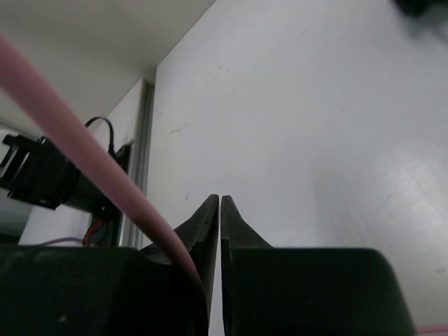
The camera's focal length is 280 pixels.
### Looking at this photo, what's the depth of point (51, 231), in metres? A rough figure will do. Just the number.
0.61

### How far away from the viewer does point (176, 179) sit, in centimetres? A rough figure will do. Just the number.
33

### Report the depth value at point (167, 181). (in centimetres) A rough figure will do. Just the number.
35

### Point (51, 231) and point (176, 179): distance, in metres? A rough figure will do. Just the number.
0.46

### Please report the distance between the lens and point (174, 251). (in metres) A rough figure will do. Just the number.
0.07

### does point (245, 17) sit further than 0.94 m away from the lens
No

